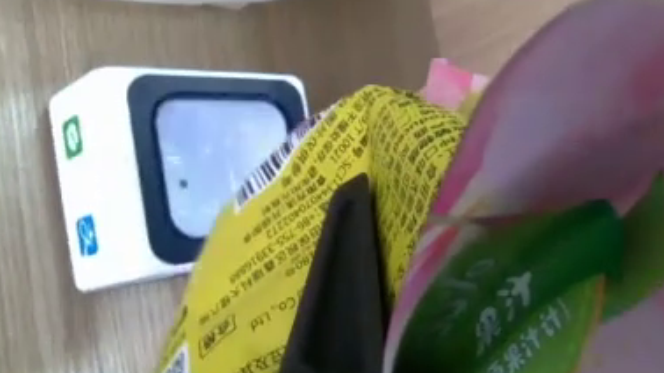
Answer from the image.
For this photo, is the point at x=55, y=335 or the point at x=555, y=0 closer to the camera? The point at x=55, y=335
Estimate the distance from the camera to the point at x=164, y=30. Roughly 31.3 centimetres
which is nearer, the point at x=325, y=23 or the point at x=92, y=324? The point at x=92, y=324
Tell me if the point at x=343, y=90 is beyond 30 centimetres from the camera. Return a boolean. True
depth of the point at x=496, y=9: Roughly 42.1 centimetres
